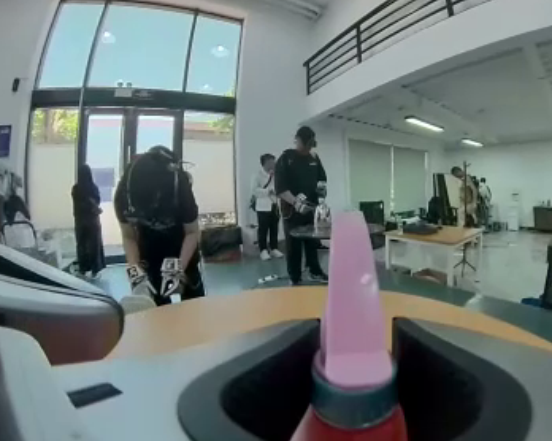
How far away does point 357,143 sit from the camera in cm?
445.1

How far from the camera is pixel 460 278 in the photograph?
227.3 cm

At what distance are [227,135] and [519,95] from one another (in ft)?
14.333

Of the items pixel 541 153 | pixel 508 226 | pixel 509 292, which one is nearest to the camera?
pixel 509 292

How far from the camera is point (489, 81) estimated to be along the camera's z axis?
176.4cm

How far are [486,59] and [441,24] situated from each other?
642 millimetres

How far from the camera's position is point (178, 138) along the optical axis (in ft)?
11.745

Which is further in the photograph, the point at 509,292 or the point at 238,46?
the point at 238,46

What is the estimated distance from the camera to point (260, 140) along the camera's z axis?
3.787 meters

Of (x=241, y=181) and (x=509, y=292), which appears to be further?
(x=241, y=181)

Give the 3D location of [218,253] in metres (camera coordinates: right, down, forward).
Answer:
(-0.838, 0.464, 3.619)

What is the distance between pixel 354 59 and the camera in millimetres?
2747

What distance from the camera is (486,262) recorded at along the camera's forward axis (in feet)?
8.207

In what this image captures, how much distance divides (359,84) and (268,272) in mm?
2504

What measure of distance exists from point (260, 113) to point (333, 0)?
7.614 feet

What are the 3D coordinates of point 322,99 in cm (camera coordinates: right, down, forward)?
(59.7, -177.9, 323.7)

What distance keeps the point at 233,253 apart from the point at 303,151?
204.2 centimetres

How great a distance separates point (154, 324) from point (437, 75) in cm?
312.8

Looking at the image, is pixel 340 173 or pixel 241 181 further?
pixel 340 173

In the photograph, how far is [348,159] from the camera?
14.217 feet

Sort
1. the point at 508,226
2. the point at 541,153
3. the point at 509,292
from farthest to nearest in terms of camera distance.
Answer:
the point at 508,226 → the point at 541,153 → the point at 509,292

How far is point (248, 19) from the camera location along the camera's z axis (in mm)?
3406

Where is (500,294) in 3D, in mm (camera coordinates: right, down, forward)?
(2221, 847, 1698)
